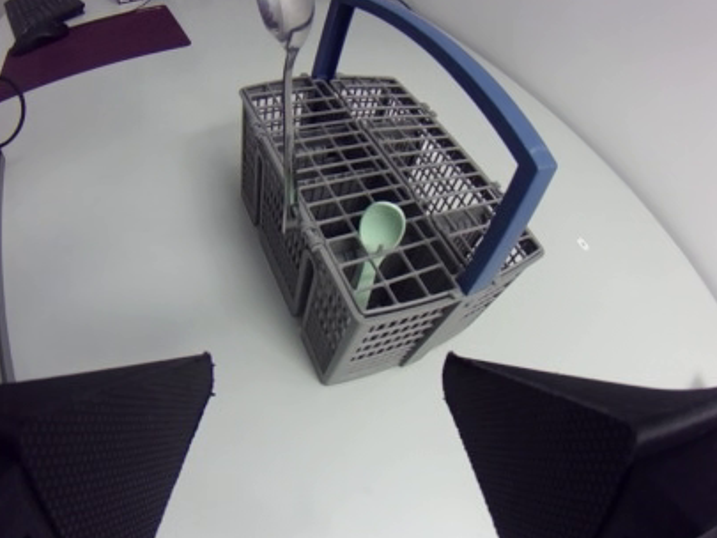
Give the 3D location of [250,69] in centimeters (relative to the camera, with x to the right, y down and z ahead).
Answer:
(-15.5, -29.3, 52.5)

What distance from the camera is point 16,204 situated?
309mm

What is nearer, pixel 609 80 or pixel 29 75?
pixel 29 75

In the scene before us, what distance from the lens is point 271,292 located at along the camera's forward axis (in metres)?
0.329

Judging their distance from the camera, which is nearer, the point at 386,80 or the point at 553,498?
the point at 553,498

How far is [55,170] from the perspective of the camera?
0.346m

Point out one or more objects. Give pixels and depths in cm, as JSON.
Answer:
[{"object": "upright metal spoon", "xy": [284, 4], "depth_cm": 11.2}, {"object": "green spoon", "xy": [381, 230], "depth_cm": 21.9}, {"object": "grey cutlery basket", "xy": [358, 324], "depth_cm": 20.2}]

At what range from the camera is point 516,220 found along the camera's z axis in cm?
17.7

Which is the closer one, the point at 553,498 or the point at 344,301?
the point at 553,498

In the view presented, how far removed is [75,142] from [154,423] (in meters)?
0.461

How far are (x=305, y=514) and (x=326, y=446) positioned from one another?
0.172ft

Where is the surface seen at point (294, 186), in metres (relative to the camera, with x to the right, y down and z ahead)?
(-0.037, -0.049, 0.233)

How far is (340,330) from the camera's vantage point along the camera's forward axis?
0.760ft

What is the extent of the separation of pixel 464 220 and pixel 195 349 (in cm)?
21.7

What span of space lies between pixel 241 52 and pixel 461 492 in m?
0.645

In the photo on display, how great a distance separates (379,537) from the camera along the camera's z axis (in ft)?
0.776

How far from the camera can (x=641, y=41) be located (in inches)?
18.62

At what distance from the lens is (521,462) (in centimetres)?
6.9
